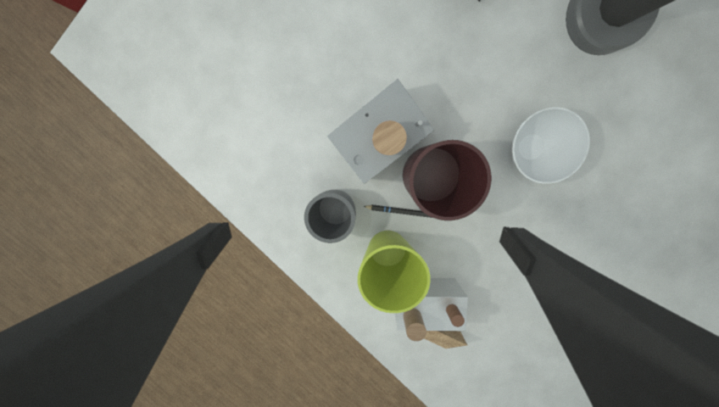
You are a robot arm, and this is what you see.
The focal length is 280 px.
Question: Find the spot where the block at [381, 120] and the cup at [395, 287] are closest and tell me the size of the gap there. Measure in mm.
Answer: 67

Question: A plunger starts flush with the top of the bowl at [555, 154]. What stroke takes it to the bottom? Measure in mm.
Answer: 38

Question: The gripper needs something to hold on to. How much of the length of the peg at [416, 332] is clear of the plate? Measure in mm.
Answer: 31

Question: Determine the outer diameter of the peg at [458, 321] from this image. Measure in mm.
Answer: 15

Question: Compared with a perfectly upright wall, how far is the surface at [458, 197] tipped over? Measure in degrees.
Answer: 2

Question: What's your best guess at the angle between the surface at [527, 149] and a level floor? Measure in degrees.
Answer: 0

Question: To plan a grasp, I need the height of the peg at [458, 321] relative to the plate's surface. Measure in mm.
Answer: 24

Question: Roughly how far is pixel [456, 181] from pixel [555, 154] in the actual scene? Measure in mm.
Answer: 121

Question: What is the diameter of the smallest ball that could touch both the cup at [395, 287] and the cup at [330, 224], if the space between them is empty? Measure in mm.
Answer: 28

